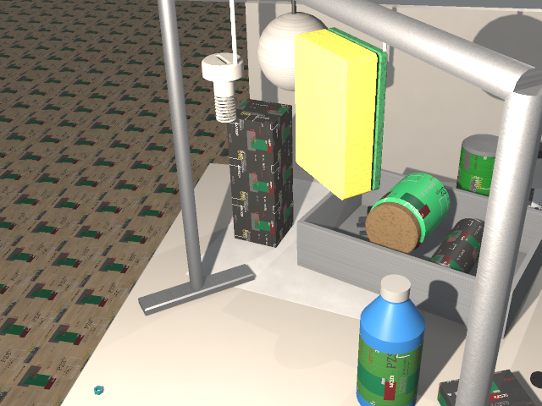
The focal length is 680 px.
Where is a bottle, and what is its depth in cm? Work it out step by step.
Location: (389, 347)
Opposite edges: (359, 339), (423, 342)
Size in pixels = sqrt((423 - 359)^2 + (342 - 339)^2) = 64 px
Real size: about 6.5 cm
Distance from the camera = focal length * real size / size in pixels = 680 * 6.5 / 64 = 69.1 cm
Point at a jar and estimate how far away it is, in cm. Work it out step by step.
Location: (407, 213)
Opposite edges: (386, 192), (429, 235)
Size in pixels = sqrt((429 - 386)^2 + (235 - 192)^2) = 61 px
Real size: about 8.2 cm
Distance from the camera = focal length * real size / size in pixels = 680 * 8.2 / 61 = 91.4 cm
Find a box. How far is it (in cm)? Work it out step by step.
Location: (262, 172)
Opposite edges: (259, 100), (261, 243)
Size in pixels = sqrt((261 - 259)^2 + (243 - 100)^2) = 143 px
Real size: about 21.6 cm
Distance from the camera = focal length * real size / size in pixels = 680 * 21.6 / 143 = 102.7 cm
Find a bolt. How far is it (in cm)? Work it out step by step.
Location: (223, 83)
Opposite edges: (222, 53), (222, 122)
Size in pixels = 122 - 53 = 69 px
Real size: about 6.3 cm
Distance from the camera = focal length * real size / size in pixels = 680 * 6.3 / 69 = 62.1 cm
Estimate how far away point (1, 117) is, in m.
3.716
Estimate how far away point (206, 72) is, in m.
0.606
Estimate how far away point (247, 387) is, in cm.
79.2
